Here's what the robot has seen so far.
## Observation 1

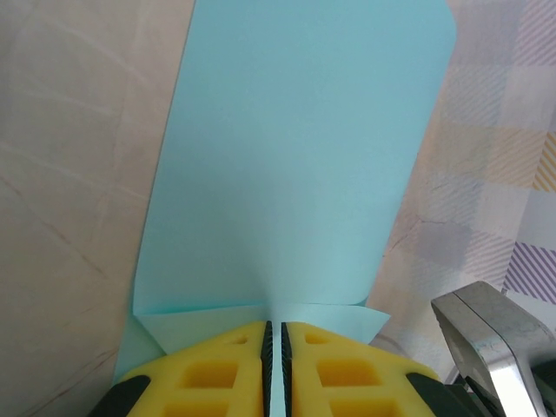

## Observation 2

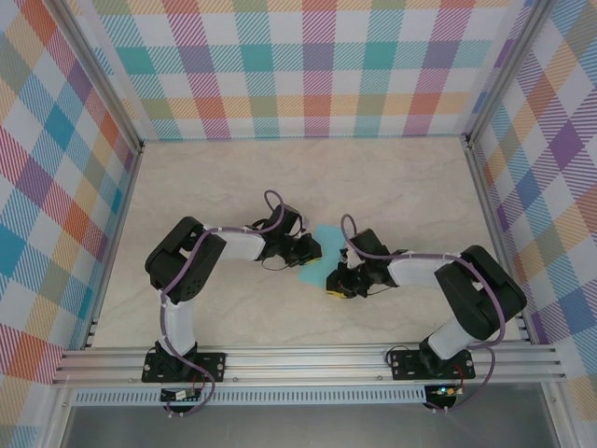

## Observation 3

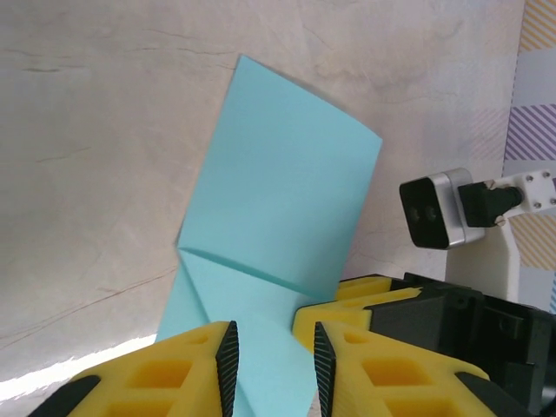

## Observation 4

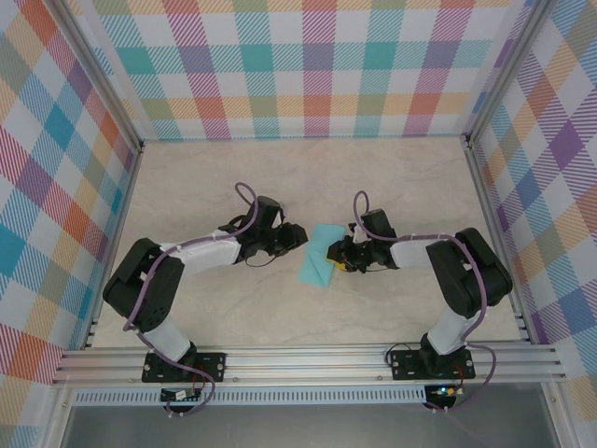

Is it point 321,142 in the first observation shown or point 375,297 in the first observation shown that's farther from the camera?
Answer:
Point 375,297 in the first observation shown, by depth.
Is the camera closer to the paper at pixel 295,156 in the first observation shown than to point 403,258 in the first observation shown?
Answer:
yes
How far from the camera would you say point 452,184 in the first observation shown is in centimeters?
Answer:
It's 19.0 cm away.
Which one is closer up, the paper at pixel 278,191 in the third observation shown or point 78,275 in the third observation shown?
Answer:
Point 78,275 in the third observation shown, I think.
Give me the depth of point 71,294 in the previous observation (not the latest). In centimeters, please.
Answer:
Point 71,294 in the previous observation (not the latest) sits about 11.9 cm away.
